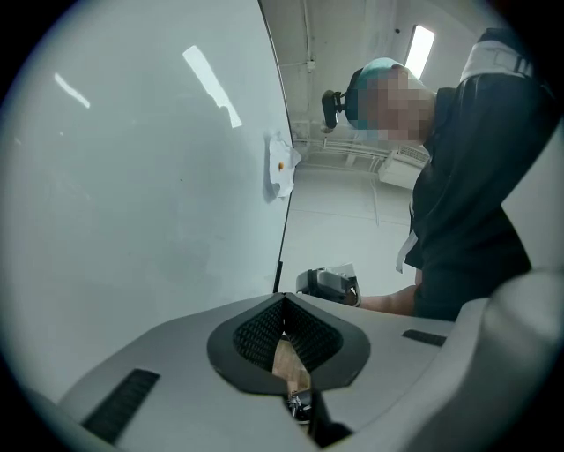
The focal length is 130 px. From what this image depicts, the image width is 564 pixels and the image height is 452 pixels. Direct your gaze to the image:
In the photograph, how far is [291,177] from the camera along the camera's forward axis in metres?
0.617

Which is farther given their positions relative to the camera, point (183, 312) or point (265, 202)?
point (265, 202)

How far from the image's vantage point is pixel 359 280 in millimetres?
1753

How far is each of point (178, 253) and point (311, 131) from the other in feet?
7.491

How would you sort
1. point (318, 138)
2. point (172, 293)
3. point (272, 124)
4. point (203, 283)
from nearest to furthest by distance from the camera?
point (172, 293)
point (203, 283)
point (272, 124)
point (318, 138)

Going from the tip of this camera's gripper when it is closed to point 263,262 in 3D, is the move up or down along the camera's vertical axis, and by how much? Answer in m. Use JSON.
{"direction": "down", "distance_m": 0.066}

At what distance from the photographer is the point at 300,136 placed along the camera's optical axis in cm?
191.3

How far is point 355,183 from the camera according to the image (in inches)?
91.26

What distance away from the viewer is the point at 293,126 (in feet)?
5.757

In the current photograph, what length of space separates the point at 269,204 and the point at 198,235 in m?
0.269

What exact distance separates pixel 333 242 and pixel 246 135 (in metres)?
2.028

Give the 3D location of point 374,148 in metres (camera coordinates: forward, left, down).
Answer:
(1.813, -1.571, -1.320)

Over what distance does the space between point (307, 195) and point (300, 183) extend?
0.309m

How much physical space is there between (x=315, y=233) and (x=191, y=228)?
2062 millimetres

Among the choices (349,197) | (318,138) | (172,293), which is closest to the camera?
(172,293)

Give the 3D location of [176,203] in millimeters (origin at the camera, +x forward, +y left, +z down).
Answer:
(125, 118, -25)

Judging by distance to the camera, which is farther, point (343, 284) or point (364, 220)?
point (364, 220)

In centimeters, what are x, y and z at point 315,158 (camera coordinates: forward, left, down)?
(241.3, -63.4, -133.0)

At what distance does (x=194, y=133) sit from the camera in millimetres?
125

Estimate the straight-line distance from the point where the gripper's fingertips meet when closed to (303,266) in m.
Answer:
1.950

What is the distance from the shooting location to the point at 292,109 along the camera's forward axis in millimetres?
1522

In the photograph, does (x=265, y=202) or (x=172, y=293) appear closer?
(x=172, y=293)

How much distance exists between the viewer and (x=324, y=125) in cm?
148.1

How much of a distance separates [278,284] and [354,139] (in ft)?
7.759

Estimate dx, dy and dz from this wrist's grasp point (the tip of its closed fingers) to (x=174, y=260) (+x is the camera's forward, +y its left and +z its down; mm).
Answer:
(16, 134, -13)

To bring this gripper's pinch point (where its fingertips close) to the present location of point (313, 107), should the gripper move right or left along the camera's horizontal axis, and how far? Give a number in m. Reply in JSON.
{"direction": "right", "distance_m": 0.406}

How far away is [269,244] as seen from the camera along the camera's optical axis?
1.492ft
